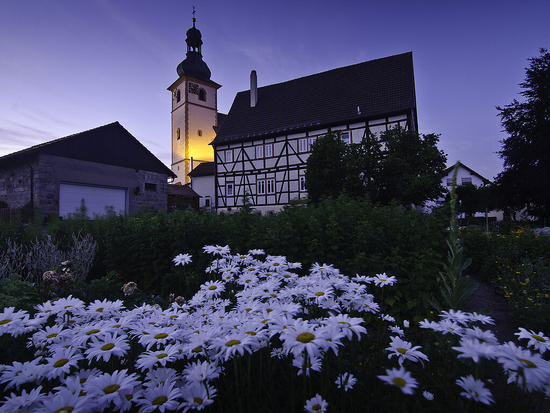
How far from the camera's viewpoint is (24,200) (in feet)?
43.4

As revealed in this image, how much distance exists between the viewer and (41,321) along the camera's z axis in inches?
54.6

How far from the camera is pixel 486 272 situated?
5.87 m

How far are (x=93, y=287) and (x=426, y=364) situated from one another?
10.2ft

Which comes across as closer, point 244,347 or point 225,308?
point 244,347

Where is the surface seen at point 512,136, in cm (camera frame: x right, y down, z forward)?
(1688, -500, 1987)

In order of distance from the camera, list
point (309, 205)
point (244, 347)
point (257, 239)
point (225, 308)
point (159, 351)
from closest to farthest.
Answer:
point (244, 347) < point (159, 351) < point (225, 308) < point (257, 239) < point (309, 205)

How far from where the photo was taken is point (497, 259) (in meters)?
5.71

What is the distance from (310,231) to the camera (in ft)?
13.5

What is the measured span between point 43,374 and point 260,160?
22.2 metres

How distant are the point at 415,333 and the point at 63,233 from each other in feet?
22.0

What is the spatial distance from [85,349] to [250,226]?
3527mm

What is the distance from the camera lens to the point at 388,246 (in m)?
3.93

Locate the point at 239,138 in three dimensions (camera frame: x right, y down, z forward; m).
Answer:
(-2.86, -5.49, 23.57)

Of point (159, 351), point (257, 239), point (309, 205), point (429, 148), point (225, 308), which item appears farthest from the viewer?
point (429, 148)

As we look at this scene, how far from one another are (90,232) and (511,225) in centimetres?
1593

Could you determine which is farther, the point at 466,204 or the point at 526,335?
the point at 466,204

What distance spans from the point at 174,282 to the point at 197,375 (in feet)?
12.1

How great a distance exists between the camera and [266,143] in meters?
22.9

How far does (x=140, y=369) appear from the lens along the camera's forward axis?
152 centimetres

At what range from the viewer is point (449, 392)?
1.44 meters

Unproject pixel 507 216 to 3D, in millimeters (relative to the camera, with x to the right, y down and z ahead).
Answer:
(17731, 761, 21327)

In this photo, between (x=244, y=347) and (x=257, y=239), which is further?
(x=257, y=239)
